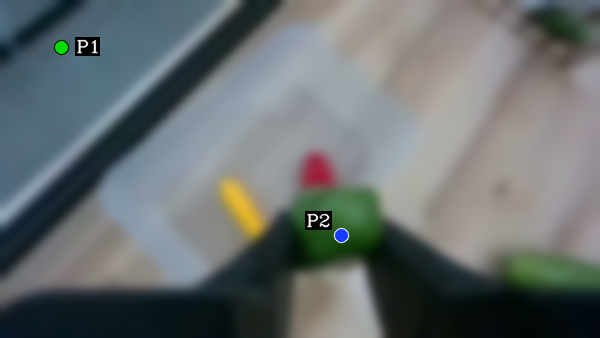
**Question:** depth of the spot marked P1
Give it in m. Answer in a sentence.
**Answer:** The camera's distance to the spot marked P1 comes out to 1.158 m.

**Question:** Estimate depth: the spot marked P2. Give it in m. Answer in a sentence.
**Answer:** The camera's distance to the spot marked P2 comes out to 0.084 m.

